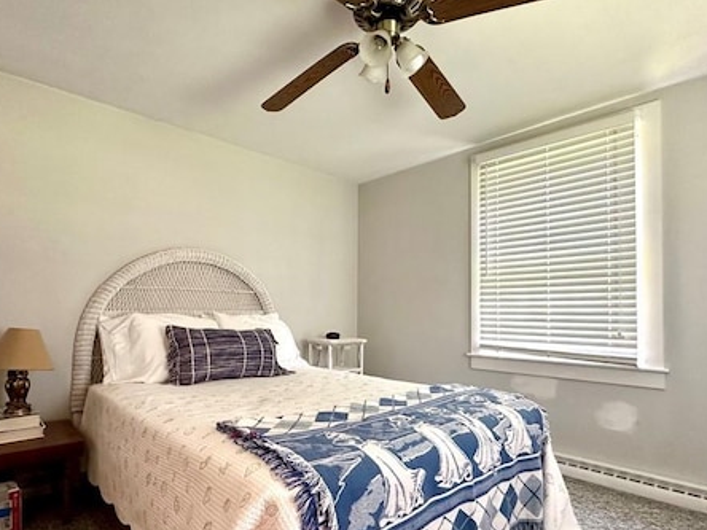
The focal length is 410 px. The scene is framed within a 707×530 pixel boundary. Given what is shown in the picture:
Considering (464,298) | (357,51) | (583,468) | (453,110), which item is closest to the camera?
(357,51)

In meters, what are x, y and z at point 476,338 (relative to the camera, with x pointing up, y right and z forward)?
(-0.62, 1.00, 3.40)

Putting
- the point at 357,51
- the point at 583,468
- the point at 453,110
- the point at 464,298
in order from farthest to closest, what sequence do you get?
the point at 464,298
the point at 583,468
the point at 453,110
the point at 357,51

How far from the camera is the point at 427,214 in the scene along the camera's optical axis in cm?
386

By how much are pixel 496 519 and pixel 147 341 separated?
2.12 metres

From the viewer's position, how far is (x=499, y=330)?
10.8 feet

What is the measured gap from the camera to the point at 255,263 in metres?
3.50

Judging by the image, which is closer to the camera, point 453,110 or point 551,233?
point 453,110

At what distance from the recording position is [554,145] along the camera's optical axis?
3104 millimetres

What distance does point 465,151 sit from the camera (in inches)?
144

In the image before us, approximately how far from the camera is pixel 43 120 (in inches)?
99.3

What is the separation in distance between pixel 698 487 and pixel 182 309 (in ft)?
11.2

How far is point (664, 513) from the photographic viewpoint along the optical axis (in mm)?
2258

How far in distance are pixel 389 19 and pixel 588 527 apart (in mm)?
2575

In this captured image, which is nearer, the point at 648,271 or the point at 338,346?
the point at 648,271

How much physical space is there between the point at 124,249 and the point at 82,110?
0.91m

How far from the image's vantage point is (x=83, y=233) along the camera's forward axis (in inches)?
103

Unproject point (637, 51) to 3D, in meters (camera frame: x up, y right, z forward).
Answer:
(1.09, 1.47, 2.35)

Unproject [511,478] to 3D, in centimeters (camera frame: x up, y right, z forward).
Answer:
(-89, 65, 166)

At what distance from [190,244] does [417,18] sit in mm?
2190

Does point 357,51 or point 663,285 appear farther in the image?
point 663,285

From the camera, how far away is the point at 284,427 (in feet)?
4.73

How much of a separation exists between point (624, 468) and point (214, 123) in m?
3.61
